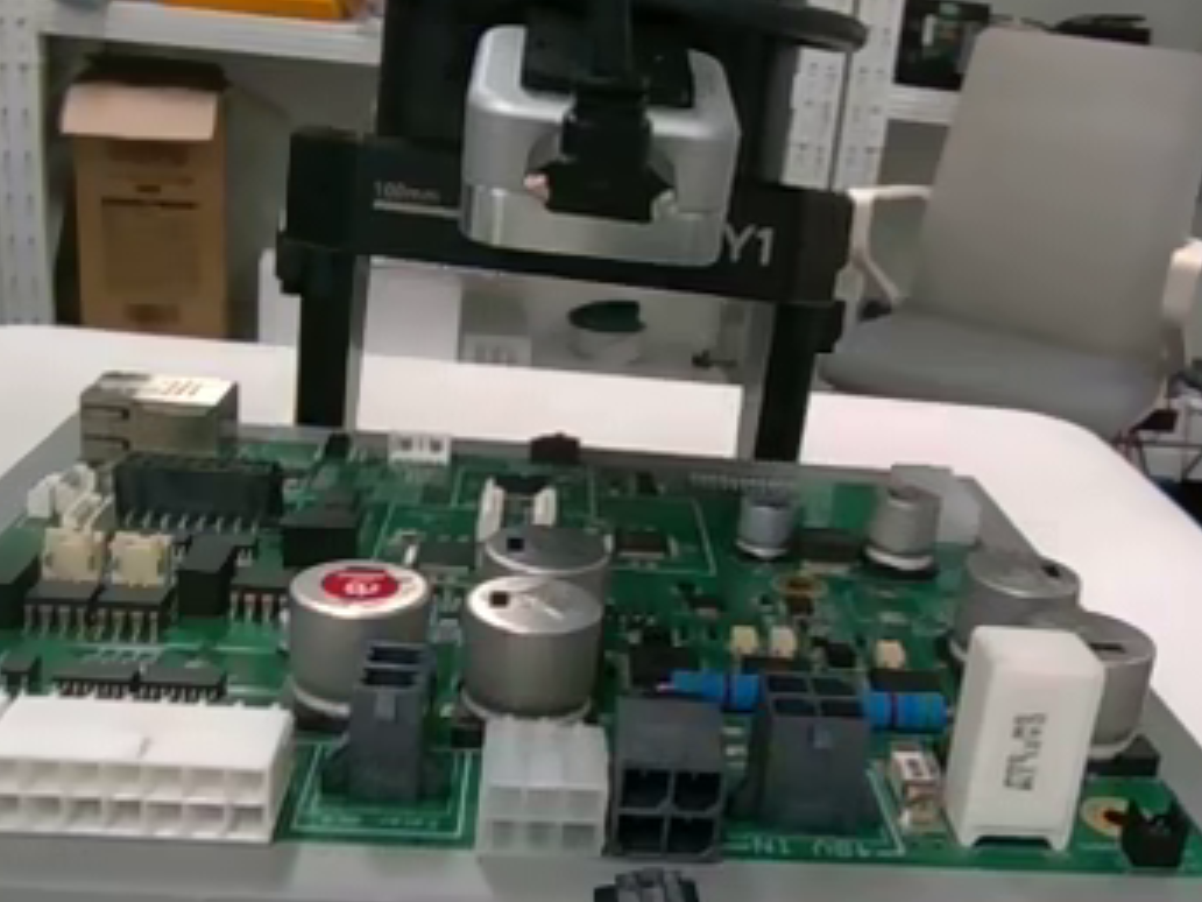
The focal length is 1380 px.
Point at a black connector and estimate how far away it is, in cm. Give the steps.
Position in the image: (665, 774)
Endpoints: (663, 856), (671, 702)
Apparent size = sqrt((671 - 663)**2 + (856 - 702)**2) = 154 px
Real size ~ 1.8 cm
Depth = focal length * real size / apparent size = 1380 * 1.8 / 154 = 16.1 cm
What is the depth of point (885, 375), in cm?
208.4
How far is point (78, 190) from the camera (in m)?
2.299
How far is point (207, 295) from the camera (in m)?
2.394
